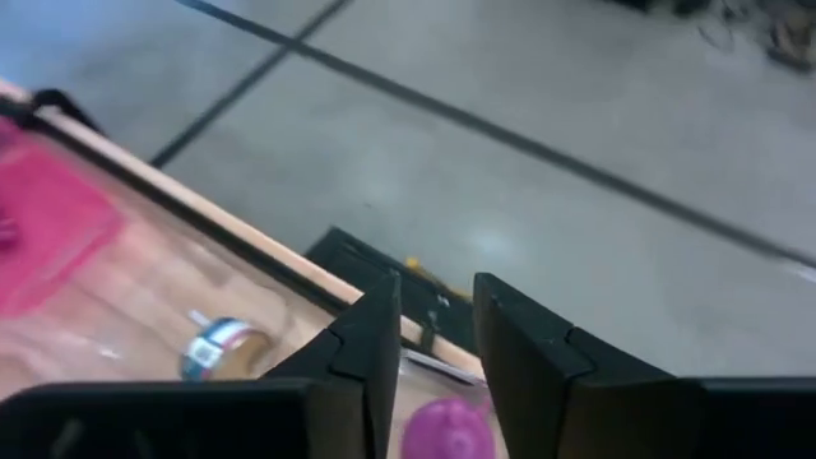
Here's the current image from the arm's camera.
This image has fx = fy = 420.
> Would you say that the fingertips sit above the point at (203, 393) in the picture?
Yes.
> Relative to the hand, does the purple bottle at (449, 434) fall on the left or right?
Right, as far as I can tell.
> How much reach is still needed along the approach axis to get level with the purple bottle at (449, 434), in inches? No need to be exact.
About 4 in, forward only.
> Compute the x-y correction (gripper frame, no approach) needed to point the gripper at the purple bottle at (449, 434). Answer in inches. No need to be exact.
The gripper should go 1 in right and 7 in down.
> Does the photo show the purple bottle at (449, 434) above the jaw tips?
No.
